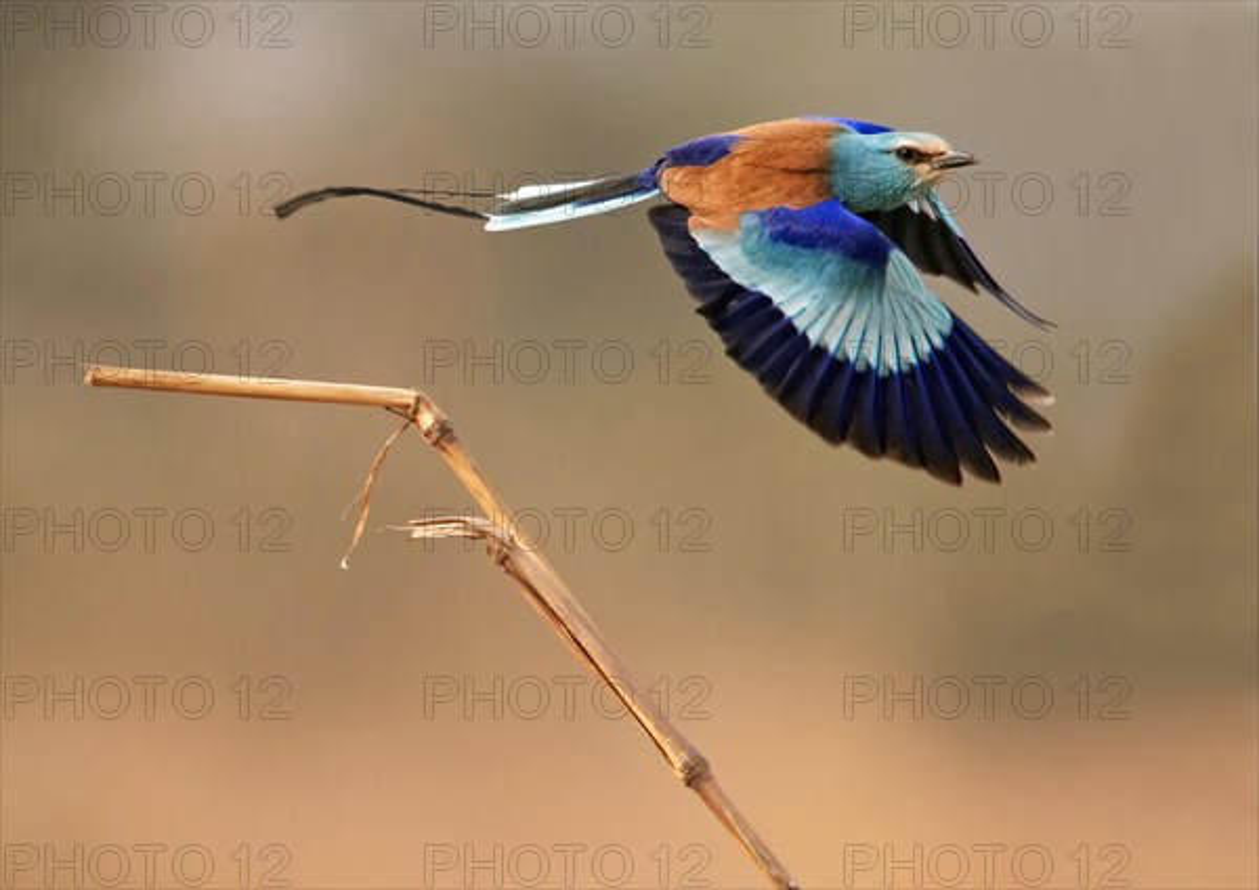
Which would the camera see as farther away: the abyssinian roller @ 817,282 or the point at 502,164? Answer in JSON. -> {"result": "point at 502,164"}
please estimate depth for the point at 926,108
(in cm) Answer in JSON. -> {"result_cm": 144.8}
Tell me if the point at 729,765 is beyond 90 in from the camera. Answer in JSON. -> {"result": false}
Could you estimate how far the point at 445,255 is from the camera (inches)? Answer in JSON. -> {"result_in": 58.4}
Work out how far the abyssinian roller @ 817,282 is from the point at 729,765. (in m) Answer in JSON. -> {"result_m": 0.380}
